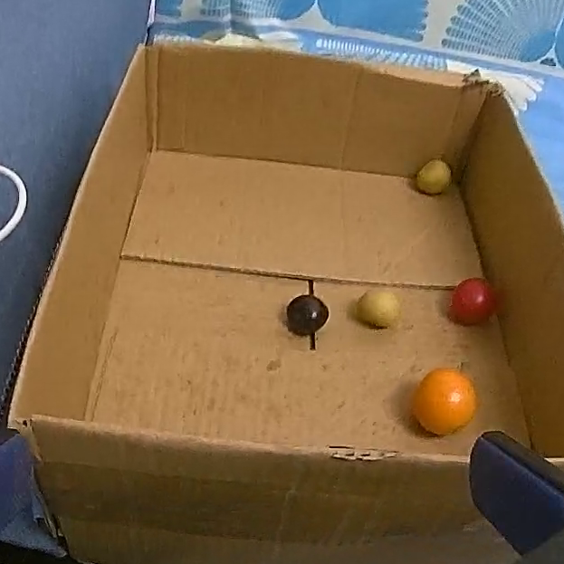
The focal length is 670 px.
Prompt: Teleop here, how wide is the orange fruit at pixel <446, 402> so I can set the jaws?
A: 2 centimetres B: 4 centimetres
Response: B: 4 centimetres

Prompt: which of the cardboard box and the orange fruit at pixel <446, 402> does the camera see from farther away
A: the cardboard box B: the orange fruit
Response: B: the orange fruit

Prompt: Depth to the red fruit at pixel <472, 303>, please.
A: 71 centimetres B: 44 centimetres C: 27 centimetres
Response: B: 44 centimetres

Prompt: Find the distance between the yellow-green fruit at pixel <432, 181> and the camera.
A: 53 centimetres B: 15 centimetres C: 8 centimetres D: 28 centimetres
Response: A: 53 centimetres

